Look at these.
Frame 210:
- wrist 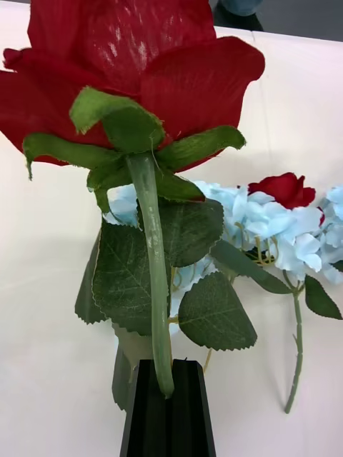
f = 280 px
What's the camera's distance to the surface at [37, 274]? About 11.3 inches from the camera.
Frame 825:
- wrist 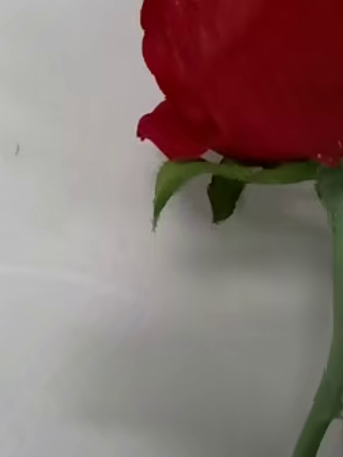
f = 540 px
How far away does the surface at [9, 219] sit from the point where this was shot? 5.5 inches or so.
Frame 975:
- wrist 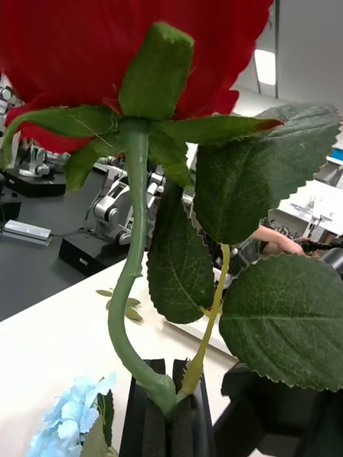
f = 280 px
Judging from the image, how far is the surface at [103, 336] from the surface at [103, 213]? That's roughly 63.0 inches.
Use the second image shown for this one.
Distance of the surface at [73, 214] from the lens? Estimated at 5.5 inches.
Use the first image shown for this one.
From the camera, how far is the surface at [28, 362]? About 11.0 inches from the camera.
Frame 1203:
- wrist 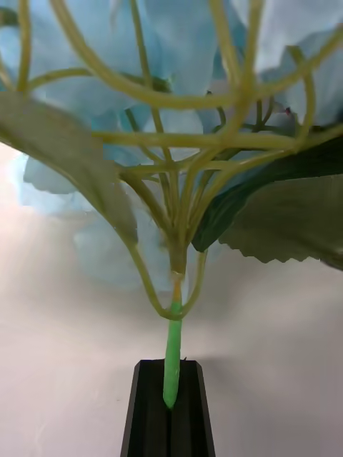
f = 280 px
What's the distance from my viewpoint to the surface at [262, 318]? 4.7 inches.
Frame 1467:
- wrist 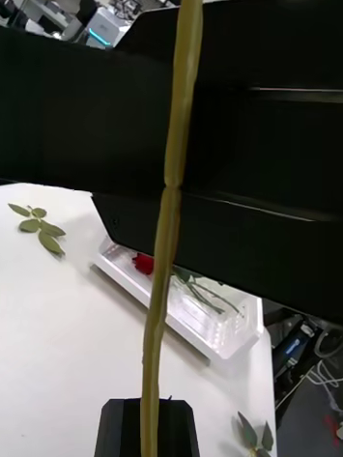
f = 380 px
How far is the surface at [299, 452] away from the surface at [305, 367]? I get 49.6 inches.
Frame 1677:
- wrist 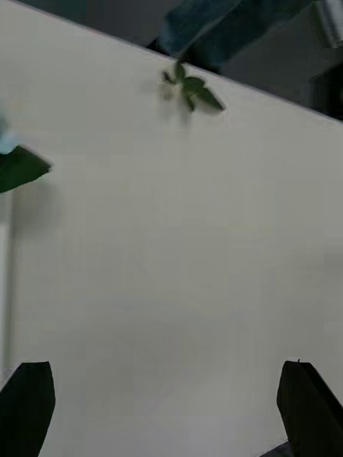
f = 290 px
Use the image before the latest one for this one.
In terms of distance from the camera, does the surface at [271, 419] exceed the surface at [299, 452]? Nope
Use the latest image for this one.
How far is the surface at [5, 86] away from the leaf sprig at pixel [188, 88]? roughly 11.2 inches
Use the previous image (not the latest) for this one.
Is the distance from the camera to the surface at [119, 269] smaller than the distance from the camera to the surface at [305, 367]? Yep
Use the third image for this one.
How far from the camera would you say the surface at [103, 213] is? The surface at [103, 213] sits about 84.0 inches away.
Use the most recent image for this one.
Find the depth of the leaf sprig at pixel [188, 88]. The leaf sprig at pixel [188, 88] sits about 19.7 inches away.
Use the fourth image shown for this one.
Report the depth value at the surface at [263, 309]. It's about 4.7 inches away.
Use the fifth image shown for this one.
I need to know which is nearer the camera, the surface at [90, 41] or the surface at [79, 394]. I'd say the surface at [79, 394].
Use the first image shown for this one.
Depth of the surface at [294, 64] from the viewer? Maybe 15.7 inches.
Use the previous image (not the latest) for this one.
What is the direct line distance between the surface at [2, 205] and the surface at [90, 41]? Close to 68.3 inches.
